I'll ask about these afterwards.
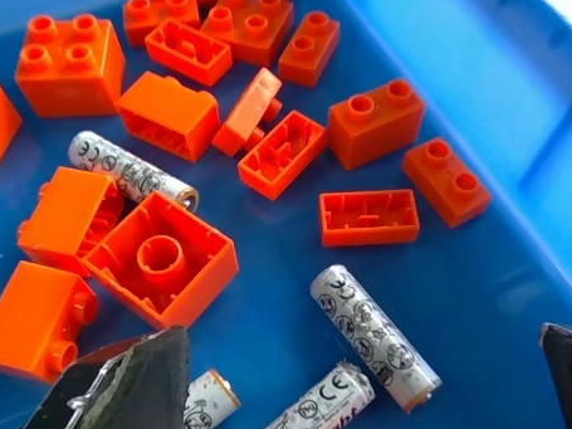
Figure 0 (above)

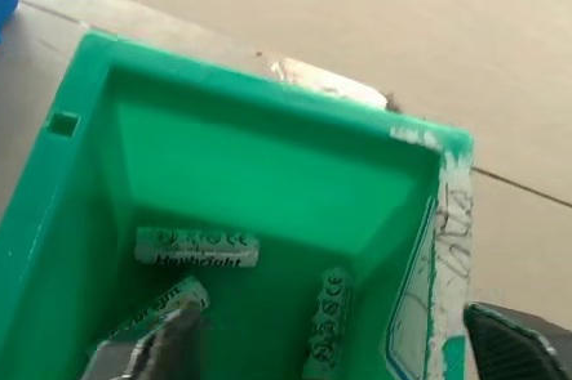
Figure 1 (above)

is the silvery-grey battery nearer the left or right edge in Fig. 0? right
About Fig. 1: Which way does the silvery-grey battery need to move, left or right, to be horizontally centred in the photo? right
